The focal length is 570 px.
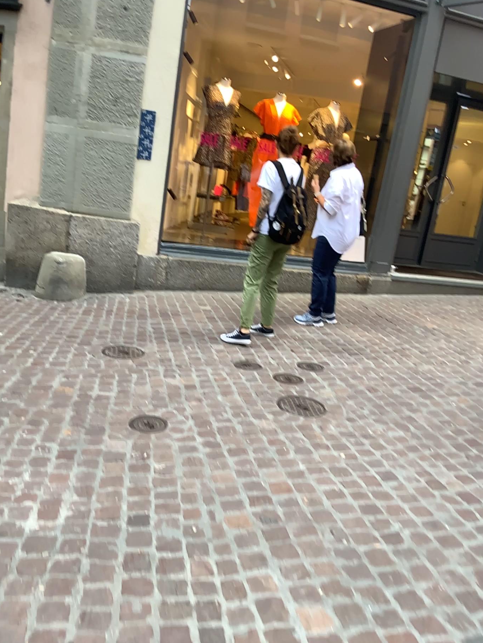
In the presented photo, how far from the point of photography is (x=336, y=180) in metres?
4.75

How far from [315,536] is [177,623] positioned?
678mm

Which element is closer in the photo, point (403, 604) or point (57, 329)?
point (403, 604)

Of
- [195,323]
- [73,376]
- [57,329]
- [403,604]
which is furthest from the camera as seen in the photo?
[195,323]

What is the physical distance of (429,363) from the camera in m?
4.38

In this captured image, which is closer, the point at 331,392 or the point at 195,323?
the point at 331,392

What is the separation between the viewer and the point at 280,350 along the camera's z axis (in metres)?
4.38

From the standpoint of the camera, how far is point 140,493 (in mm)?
2315

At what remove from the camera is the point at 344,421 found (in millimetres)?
3210

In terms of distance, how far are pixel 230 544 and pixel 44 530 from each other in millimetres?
664

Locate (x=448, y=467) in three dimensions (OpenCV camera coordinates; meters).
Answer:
(1.01, 0.71, 2.79)

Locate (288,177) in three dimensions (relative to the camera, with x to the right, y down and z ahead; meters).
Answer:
(0.35, -1.06, 4.15)

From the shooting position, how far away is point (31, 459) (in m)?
2.50

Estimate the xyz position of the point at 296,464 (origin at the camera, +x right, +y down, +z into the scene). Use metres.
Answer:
(0.26, 0.67, 2.67)

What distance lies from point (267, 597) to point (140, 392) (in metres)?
1.74

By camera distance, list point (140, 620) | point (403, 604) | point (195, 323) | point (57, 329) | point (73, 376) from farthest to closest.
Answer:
1. point (195, 323)
2. point (57, 329)
3. point (73, 376)
4. point (403, 604)
5. point (140, 620)

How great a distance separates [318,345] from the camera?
4600 millimetres

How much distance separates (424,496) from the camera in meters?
2.50

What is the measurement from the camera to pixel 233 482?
96.9 inches

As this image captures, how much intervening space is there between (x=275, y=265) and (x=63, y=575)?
10.0 feet

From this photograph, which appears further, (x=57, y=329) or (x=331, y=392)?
(x=57, y=329)

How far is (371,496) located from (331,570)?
22.3 inches

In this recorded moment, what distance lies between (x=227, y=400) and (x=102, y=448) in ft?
2.99
